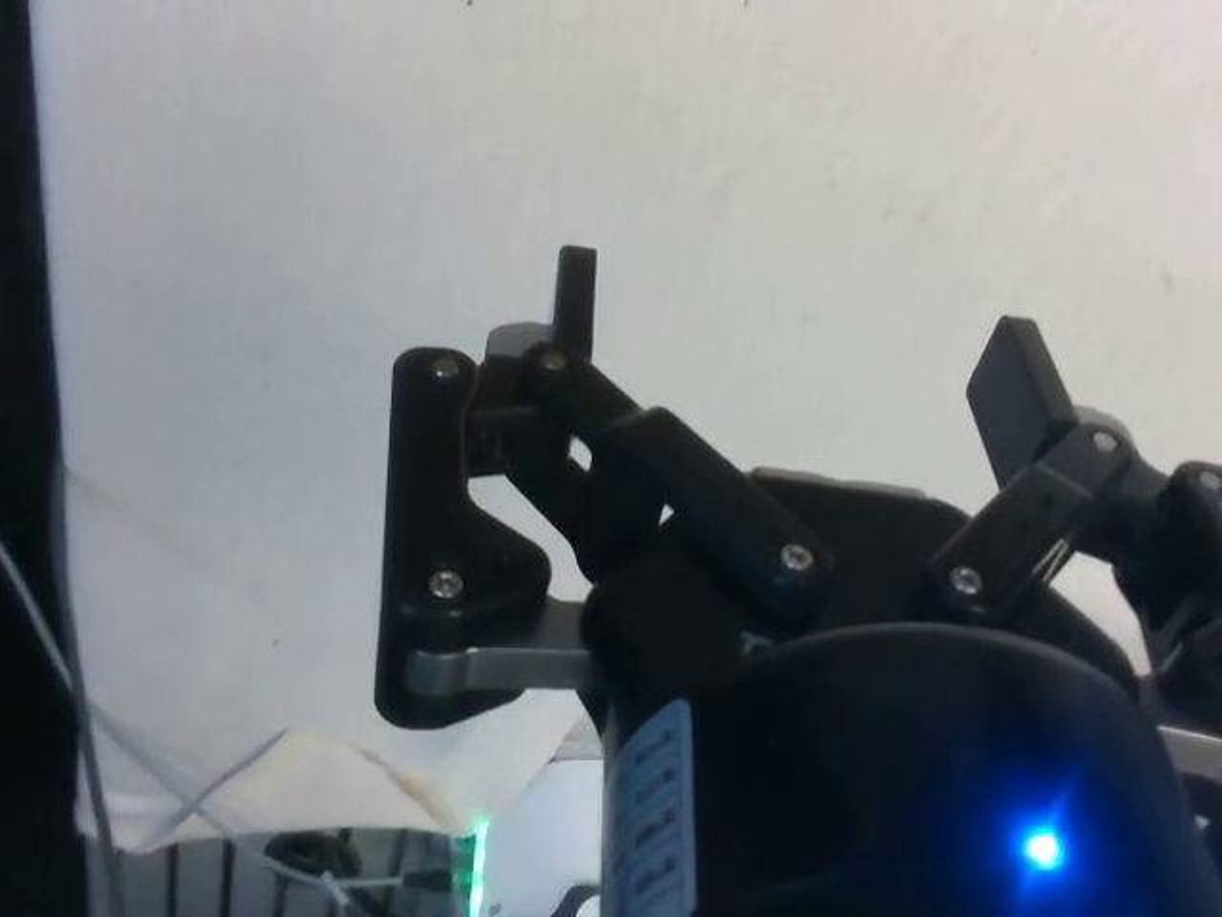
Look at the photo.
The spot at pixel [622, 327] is 0.0 in above the work surface.
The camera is 20.2 in above the work surface.
